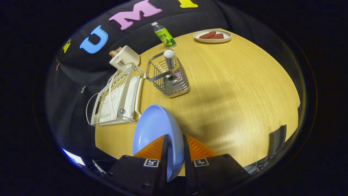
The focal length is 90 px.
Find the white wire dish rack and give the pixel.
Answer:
(115, 98)

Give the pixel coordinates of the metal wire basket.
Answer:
[168,77]

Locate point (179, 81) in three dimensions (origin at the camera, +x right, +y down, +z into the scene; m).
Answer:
(0.007, -0.048, 0.180)

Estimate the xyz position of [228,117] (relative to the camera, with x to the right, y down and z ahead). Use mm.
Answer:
(106, 37, 158)

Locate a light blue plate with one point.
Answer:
(153,130)

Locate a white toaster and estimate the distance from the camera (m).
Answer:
[123, 57], 0.352 m

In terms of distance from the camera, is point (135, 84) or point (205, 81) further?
point (135, 84)

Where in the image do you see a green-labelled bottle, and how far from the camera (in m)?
[164, 35], 0.304 m

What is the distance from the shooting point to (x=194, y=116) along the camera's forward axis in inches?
7.61

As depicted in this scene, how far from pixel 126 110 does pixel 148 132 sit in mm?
155

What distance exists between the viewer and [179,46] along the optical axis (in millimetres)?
366

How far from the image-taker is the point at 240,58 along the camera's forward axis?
0.198 metres

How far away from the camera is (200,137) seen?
0.543 feet

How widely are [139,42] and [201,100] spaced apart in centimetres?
70.6

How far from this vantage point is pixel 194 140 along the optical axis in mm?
117

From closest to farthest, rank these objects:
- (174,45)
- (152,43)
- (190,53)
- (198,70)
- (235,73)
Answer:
(235,73) < (198,70) < (190,53) < (174,45) < (152,43)

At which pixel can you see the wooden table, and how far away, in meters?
[231, 89], 0.178 meters

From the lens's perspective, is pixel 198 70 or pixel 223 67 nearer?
pixel 223 67

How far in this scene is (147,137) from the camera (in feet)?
0.700

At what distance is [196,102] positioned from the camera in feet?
0.674

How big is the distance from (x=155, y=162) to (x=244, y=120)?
6.92 inches

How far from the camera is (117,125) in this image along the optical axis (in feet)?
1.045

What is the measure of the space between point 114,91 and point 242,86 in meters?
0.601
